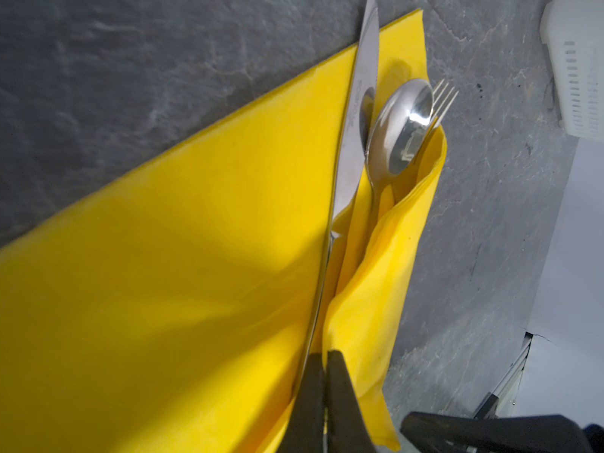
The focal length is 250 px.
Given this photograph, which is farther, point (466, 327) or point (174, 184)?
point (466, 327)

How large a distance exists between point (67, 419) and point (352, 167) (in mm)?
118

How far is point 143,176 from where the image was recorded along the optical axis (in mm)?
72

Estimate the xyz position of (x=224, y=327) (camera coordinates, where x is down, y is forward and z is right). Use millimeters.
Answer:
(34, 95, -28)

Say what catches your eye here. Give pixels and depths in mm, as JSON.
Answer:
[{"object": "table", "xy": [70, 98], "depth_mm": 62}, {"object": "spoon", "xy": [398, 125], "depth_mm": 103}, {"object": "knife", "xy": [359, 98], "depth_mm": 104}, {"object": "napkin", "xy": [148, 293], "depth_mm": 79}, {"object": "fork", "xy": [445, 98], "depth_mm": 146}]

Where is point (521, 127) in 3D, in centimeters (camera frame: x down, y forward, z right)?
(-8.8, 22.6, 20.9)

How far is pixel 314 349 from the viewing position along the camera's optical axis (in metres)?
0.12

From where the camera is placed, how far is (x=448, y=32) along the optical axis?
134mm

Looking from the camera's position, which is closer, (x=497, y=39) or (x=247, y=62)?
(x=247, y=62)

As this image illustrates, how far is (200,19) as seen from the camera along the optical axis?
0.07 metres

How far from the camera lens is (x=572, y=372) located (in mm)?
493

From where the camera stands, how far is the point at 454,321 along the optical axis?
0.23 meters

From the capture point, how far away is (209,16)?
0.239 feet

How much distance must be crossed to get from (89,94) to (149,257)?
40mm

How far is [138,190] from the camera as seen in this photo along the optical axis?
0.236 feet

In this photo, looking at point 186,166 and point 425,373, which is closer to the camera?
point 186,166

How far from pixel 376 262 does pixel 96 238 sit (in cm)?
9.2

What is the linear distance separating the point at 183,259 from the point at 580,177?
629 mm
